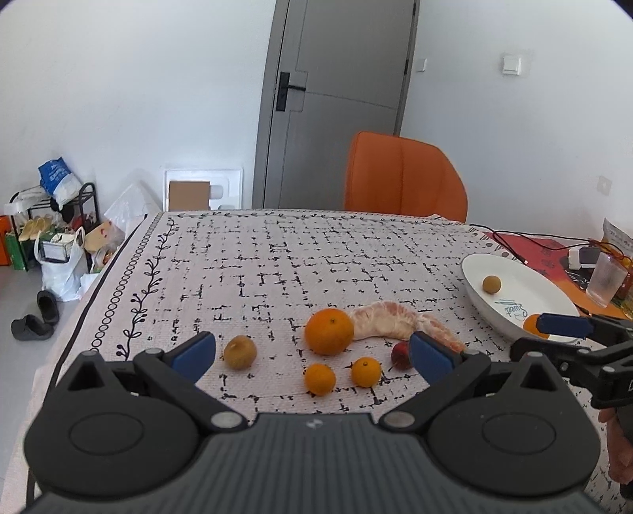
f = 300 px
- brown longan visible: yes
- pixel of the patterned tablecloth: 277,253
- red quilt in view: no
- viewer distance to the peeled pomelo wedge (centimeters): 28.1
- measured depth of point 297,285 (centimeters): 32.8
